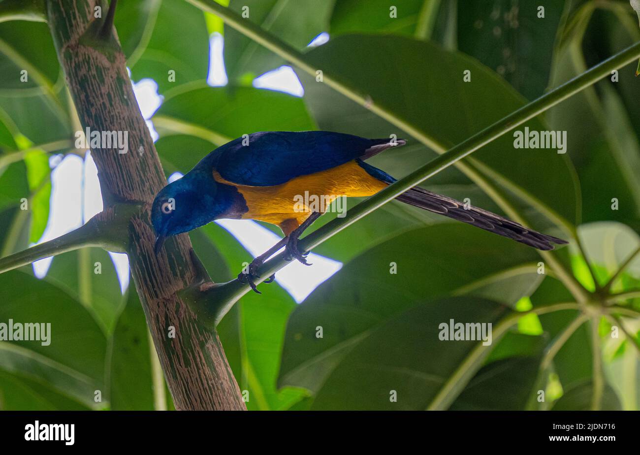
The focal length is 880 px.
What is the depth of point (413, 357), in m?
0.49
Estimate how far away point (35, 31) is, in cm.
53.3
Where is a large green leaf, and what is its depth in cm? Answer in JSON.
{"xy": [439, 110], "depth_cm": 50.1}
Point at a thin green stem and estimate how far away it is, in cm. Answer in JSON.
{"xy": [482, 353], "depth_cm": 50.4}
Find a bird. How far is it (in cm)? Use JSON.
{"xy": [292, 175], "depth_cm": 54.4}
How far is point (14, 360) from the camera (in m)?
0.53
